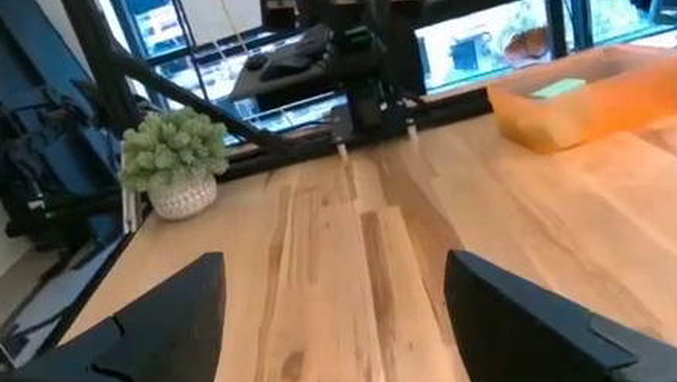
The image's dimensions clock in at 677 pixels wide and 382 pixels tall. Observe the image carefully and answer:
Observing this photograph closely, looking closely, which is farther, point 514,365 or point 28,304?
point 28,304

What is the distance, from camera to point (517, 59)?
3210 millimetres

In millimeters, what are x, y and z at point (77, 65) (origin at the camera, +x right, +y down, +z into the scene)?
(-1736, -835, 3151)

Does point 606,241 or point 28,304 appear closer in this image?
point 606,241

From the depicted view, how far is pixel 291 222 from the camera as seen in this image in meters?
0.595

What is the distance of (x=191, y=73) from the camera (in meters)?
3.237

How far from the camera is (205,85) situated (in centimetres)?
325.4

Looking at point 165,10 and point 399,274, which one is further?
point 165,10

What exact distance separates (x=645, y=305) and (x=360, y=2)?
0.412 meters

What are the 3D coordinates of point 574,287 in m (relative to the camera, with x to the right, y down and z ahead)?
(0.172, 0.071, 0.382)

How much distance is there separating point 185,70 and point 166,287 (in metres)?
3.405

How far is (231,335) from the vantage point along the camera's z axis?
423 mm

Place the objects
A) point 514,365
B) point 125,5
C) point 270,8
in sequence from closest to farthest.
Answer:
point 514,365, point 270,8, point 125,5

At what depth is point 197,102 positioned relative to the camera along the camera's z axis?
73.9cm

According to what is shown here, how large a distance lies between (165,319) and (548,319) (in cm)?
5.6

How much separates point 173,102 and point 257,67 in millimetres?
545

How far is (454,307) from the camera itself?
10.2 centimetres

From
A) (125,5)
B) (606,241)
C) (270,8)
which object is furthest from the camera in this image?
(125,5)

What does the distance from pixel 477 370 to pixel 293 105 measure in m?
1.061

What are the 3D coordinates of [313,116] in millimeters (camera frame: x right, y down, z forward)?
(-47, -133, 888)

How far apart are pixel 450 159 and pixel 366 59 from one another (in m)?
0.185

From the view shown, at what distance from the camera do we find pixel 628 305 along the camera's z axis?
0.353 m

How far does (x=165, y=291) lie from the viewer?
3.24 inches
